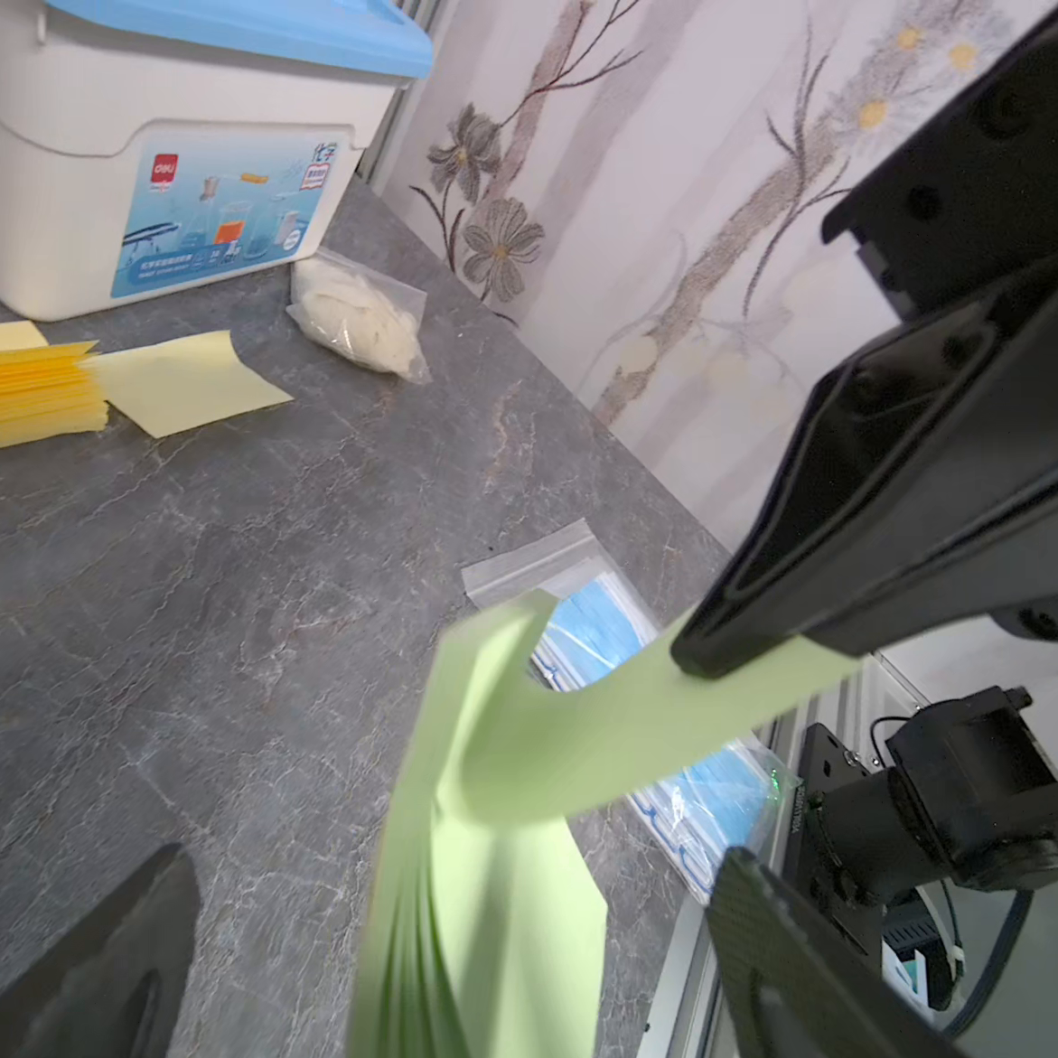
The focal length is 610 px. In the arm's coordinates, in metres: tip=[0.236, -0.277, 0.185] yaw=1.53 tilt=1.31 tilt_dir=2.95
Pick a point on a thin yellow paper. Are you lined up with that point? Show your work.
Thin yellow paper: at (175, 386)
Going straight down, the gripper lands at: (192, 1052)
Error right in the image ≈ -0.099 m
Error up in the image ≈ 0.289 m
Image right, in the arm's axes = (cos(yaw), sin(yaw)) = (cos(1.53), sin(1.53)) = (0.041, 0.999)
Image up, in the arm's axes = (-sin(yaw), cos(yaw)) = (-0.999, 0.041)
Move = error right * image right + error up * image up = -0.099 * (0.041, 0.999) + 0.289 * (-0.999, 0.041) = (-0.293, -0.087) m
Target = tip + move = (0.236, -0.277) + (-0.293, -0.087) = (-0.057, -0.364) m
Length of the move = sqrt((-0.293)^2 + (-0.087)^2) = 0.306 m
Lined up (within 0.02 m)? 0.306 >= 0.02, so no
